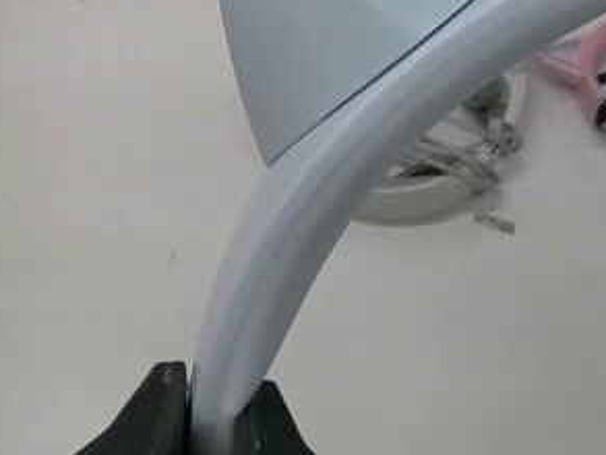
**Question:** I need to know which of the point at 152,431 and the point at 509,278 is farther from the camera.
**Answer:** the point at 509,278

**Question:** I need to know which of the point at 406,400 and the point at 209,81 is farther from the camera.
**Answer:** the point at 209,81

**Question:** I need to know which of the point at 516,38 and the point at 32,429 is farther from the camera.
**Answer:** the point at 32,429

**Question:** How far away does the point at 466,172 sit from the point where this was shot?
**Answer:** 23.0 inches

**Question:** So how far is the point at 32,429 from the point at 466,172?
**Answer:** 13.7 inches

